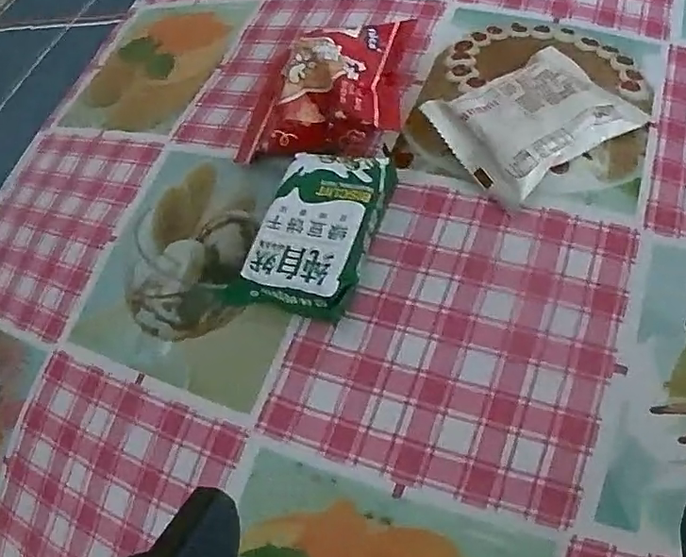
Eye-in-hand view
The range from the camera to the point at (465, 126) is 0.239m.
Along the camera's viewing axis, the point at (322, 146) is 0.264m out.
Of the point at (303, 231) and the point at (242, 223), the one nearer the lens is the point at (303, 231).
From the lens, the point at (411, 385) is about 0.207m away.
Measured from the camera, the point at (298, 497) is 0.198m away.
